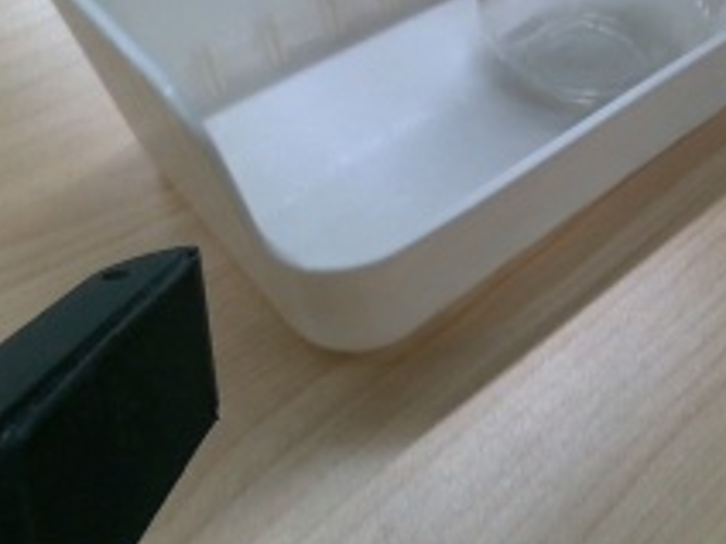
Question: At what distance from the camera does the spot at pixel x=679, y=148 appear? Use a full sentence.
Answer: From the viewpoint of this photo, the spot at pixel x=679, y=148 is 23.4 cm away.

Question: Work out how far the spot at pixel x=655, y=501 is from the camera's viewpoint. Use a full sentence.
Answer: Looking through the camera, the spot at pixel x=655, y=501 is about 17.0 cm away.

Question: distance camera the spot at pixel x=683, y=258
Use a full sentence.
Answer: The z-distance from the camera to the spot at pixel x=683, y=258 is 20.9 cm.

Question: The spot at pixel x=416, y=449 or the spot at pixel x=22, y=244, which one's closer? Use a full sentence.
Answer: Out of the spot at pixel x=22, y=244 and the spot at pixel x=416, y=449, closest to the camera is the spot at pixel x=416, y=449.

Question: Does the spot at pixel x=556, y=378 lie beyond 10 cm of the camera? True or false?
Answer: True

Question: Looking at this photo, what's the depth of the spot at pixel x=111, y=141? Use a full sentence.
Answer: The spot at pixel x=111, y=141 appears at a camera distance of 26.7 cm.

